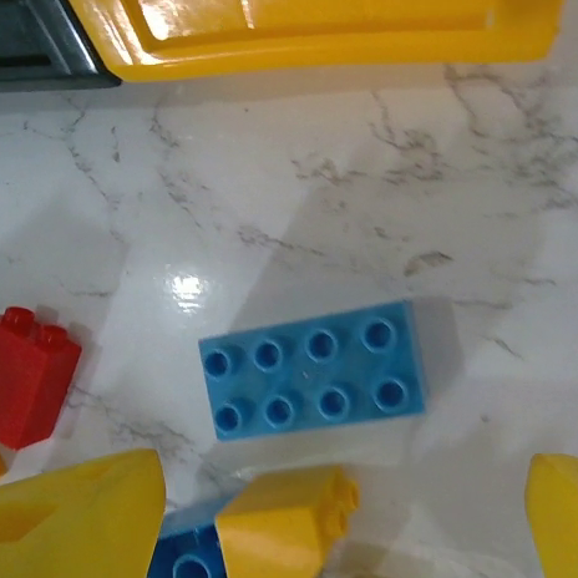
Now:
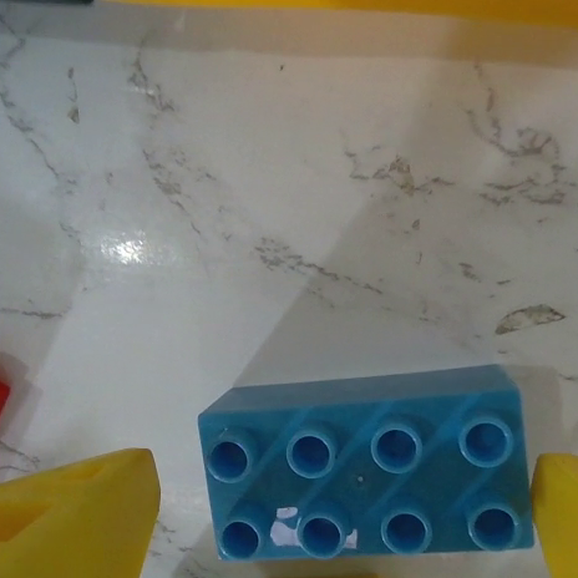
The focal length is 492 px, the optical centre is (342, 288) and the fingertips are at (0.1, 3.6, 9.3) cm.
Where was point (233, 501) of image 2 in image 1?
[223, 395]
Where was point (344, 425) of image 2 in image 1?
[291, 336]
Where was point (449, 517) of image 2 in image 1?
[362, 392]
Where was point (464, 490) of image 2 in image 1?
[370, 372]
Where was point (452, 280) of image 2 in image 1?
[370, 241]
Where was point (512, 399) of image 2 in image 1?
[398, 308]
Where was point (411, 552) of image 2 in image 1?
[339, 417]
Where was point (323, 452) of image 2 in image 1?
[275, 353]
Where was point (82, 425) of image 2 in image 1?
[129, 369]
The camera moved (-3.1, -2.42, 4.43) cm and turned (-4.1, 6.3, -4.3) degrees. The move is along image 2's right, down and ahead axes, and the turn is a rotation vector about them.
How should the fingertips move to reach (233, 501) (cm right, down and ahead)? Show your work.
Match in image 1: (223, 395)
Lens distortion: small
Corrected for the turn = (223, 395) rotated by (4.1, -6.3, 4.3) degrees = (159, 350)
Disparity in y = 350 − 501 = -151 px
Pixels from centre = 350 − 288 = 62 px
Depth = (focal length × move down − pixels from centre × move ahead) / disparity = (492 × (-2.42) − 62 × 4.43) / (-151) = (-1190.64 − 274.66) / (-151) = -1465.3 / (-151) = 9.7 cm
Right of the camera = (x − centre x) × depth / focal length = (233 − 342) × 9.7 / 492 = -2.1 cm
Down from the camera = (y − centre y) × depth / focal length = (501 − 288) × 9.7 / 492 = 4.2 cm
From the fingertips = (right, down, depth) − fingertips = (-2.1, 4.2, 9.7) − (0.1, 3.6, 9.3) = (-2.2, 0.6, 0.4) cm
Between the fingers? maybe
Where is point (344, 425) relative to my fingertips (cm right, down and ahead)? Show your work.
Match in image 1: (291, 336)
Lens distortion: small
Corrected for the turn = (291, 336) rotated by (4.1, -6.3, 4.3) degrees = (234, 295)
Disparity in y = 295 − 425 = -130 px
Pixels from centre = 295 − 288 = 7 px
Depth = (focal length × move down − pixels from centre × move ahead) / disparity = (492 × (-2.42) − 7 × 4.43) / (-130) = (-1190.64 − 31.01) / (-130) = -1221.65 / (-130) = 9.4 cm
Right of the camera = (x − centre x) × depth / focal length = (344 − 342) × 9.4 / 492 = 0.0 cm
Down from the camera = (y − centre y) × depth / focal length = (425 − 288) × 9.4 / 492 = 2.6 cm
From the fingertips = (right, down, depth) − fingertips = (0.0, 2.6, 9.4) − (0.1, 3.6, 9.3) = (-0.1, -1.0, 0.1) cm
Between the fingers? yes
